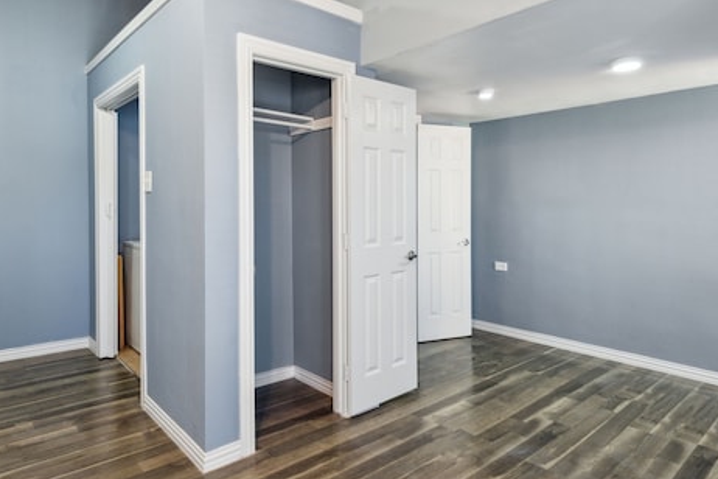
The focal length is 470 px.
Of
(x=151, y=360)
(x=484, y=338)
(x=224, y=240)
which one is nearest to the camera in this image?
(x=224, y=240)

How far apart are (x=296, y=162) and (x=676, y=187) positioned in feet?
9.91

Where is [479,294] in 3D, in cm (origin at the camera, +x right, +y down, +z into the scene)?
(128, 58, 520)

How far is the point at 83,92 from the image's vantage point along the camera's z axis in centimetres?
398

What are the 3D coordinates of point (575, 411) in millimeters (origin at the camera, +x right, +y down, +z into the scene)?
(1387, 1095, 3217)

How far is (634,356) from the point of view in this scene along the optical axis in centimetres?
416

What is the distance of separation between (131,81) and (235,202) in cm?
138

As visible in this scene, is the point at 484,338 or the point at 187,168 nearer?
the point at 187,168

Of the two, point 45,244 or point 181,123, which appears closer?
point 181,123

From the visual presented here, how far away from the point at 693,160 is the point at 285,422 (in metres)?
3.60

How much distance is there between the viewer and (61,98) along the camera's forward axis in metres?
3.89

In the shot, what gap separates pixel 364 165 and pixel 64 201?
9.23ft

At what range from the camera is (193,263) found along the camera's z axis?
95.8 inches

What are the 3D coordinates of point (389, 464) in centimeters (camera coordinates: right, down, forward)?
(15, 114, 251)

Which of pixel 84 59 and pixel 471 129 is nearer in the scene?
pixel 84 59

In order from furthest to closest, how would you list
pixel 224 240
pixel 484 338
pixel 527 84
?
pixel 484 338, pixel 527 84, pixel 224 240

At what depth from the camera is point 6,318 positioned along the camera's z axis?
12.4 ft

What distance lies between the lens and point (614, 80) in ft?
11.3

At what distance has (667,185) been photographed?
391 centimetres

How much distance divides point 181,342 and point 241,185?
3.06ft

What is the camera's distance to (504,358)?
4.23 m

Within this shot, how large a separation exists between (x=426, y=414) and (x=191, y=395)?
146cm

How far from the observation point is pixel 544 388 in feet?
11.7
